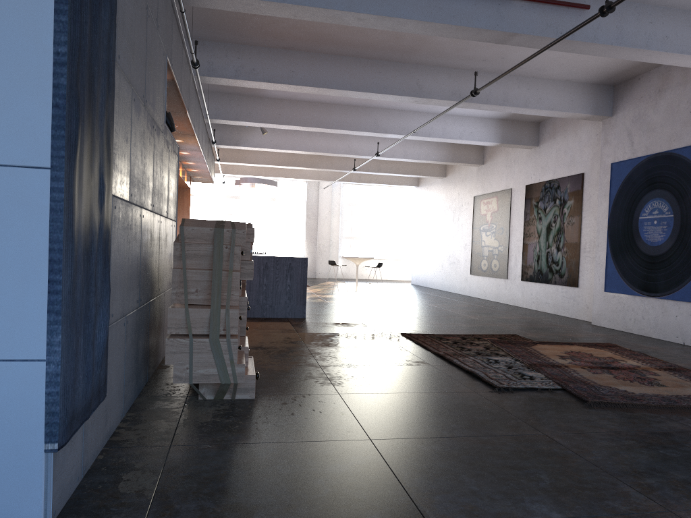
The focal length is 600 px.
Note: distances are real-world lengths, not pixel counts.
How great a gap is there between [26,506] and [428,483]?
167cm

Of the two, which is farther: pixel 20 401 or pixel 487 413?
pixel 487 413

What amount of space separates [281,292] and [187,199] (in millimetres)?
6084

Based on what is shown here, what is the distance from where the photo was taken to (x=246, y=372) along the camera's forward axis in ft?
14.4

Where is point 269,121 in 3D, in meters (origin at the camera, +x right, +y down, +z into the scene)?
(-1.95, -2.89, 11.47)

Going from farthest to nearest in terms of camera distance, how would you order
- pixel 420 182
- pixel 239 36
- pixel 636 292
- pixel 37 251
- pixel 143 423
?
pixel 420 182, pixel 636 292, pixel 239 36, pixel 143 423, pixel 37 251

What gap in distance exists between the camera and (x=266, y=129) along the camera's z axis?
14313mm

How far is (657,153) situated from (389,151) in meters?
7.41

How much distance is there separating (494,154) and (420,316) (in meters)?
6.28

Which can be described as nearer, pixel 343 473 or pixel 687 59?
pixel 343 473

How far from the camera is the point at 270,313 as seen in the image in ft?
30.6

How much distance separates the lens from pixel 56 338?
7.22ft

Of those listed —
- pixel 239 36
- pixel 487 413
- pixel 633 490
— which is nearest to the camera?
pixel 633 490

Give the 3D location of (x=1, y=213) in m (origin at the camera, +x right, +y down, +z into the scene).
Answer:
(-1.32, -0.21, 2.14)

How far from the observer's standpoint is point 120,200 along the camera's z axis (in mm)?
3382

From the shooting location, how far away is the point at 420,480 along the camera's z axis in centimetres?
286

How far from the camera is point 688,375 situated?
18.6 feet

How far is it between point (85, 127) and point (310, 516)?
5.97 ft

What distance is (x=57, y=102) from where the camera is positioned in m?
2.17

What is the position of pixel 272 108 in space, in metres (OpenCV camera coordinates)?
(-1.88, -3.13, 11.47)

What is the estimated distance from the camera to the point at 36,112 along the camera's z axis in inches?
84.7

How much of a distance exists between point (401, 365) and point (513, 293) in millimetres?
8370

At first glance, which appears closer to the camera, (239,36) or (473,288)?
(239,36)
